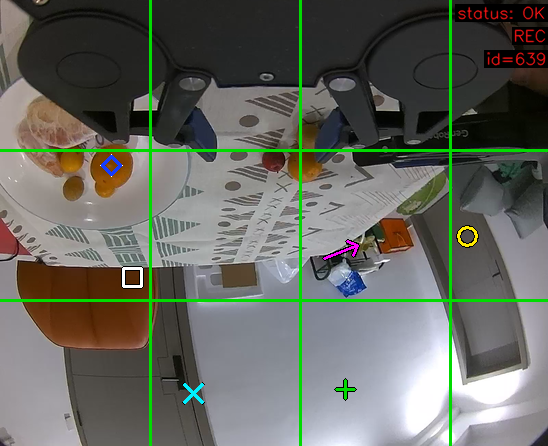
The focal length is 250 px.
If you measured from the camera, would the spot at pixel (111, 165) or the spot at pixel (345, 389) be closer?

The spot at pixel (111, 165)

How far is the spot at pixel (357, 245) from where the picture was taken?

209 centimeters

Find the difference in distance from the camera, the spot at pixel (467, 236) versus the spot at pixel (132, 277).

139 centimeters

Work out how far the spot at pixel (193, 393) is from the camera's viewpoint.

126 centimeters

